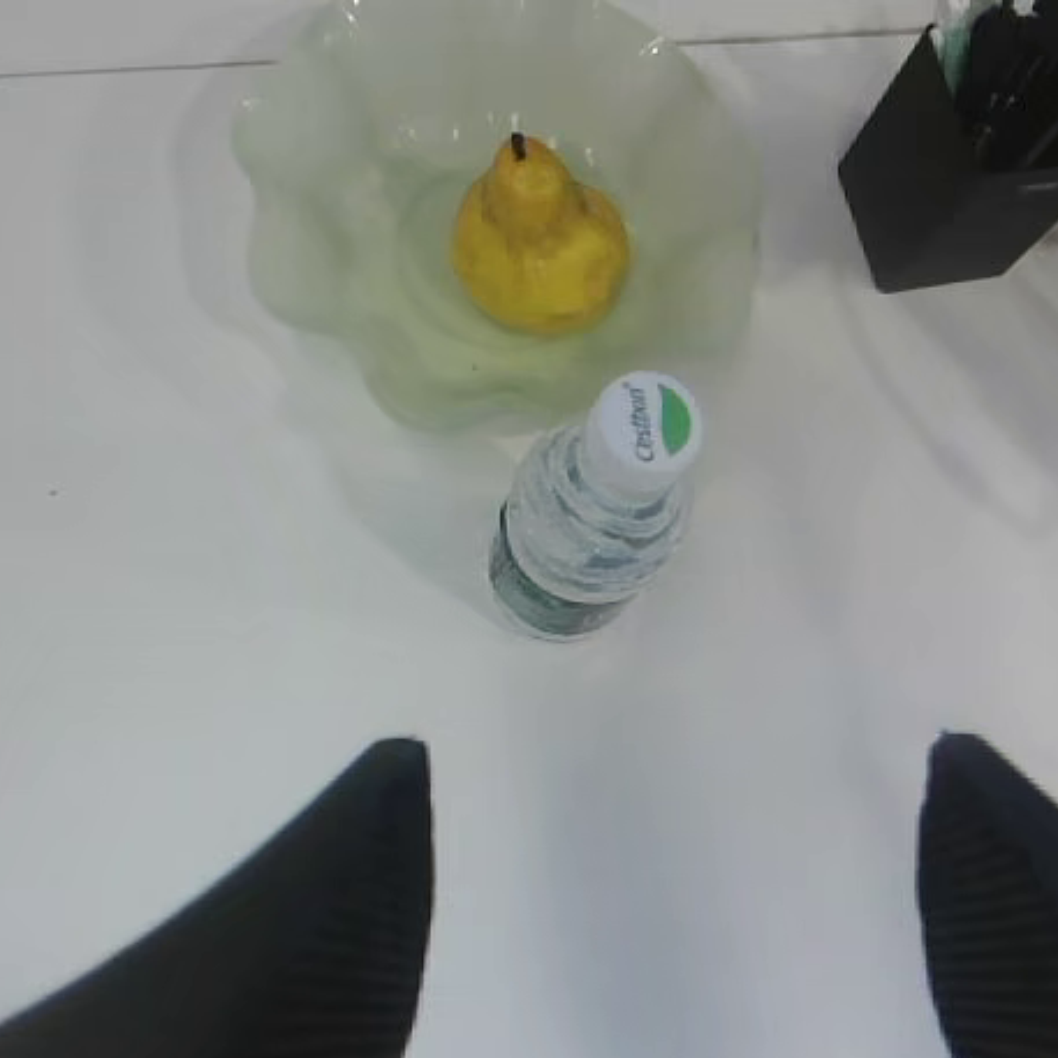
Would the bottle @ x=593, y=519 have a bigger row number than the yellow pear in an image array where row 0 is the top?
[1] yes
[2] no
1
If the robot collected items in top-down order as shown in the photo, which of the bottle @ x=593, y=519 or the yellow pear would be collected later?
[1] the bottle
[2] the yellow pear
1
